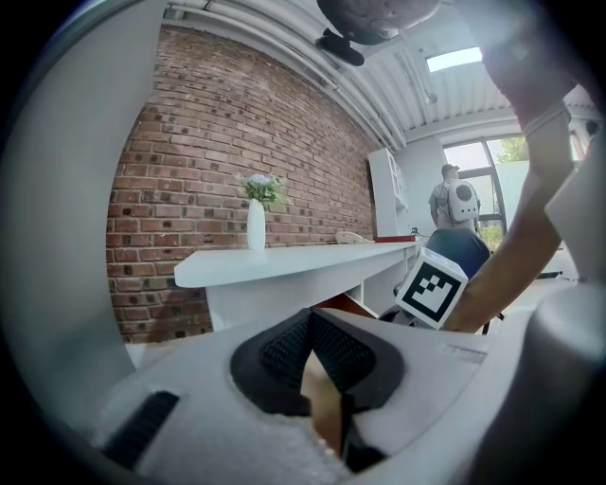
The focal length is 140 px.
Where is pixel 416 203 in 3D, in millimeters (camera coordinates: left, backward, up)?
(-1951, -2088, 659)

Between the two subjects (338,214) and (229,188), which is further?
(338,214)

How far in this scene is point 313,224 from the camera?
101.0 centimetres

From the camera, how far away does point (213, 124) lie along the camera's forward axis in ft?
1.830

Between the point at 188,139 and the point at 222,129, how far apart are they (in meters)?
0.195

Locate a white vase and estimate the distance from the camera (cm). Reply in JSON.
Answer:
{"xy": [255, 224], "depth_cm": 53.8}

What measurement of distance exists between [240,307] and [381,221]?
1.777 metres

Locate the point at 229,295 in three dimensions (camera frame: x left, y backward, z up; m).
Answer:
(0.085, -0.146, -0.062)

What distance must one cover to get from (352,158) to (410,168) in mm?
1599

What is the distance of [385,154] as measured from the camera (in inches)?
58.04

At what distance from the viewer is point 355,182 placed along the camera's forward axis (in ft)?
4.799

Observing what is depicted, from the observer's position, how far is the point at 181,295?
0.476 meters

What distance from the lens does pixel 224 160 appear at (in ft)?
2.028

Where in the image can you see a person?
(439, 201)

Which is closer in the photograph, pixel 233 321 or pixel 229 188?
pixel 233 321

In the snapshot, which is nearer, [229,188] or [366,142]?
[229,188]

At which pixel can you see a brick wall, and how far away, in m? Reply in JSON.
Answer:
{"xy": [237, 142], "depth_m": 0.654}

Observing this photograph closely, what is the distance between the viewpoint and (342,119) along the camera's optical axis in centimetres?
141.1

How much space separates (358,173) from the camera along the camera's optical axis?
153.0 centimetres

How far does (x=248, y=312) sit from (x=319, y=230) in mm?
921
